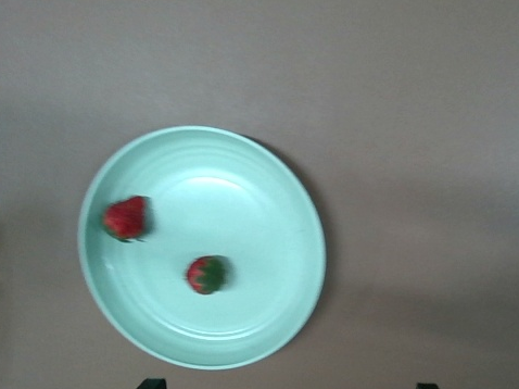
Give your best guess for how wide the pale green plate is.
20.0 centimetres
